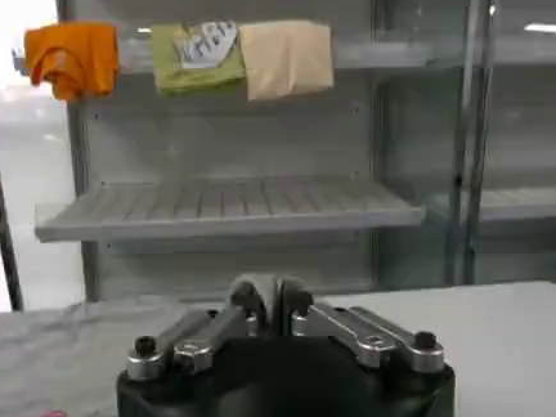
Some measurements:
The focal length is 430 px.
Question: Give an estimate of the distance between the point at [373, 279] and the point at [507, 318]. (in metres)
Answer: Estimated: 1.011 metres.

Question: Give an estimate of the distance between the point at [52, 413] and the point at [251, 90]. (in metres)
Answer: Estimated: 0.730 metres.

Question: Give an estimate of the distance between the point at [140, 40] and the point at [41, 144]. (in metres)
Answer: Estimated: 0.556 metres.

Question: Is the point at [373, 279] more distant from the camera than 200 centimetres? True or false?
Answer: false

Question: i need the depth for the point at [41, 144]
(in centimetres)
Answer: It's about 126.5 centimetres away.

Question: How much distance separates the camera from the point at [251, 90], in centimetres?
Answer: It's roughly 89.9 centimetres from the lens.

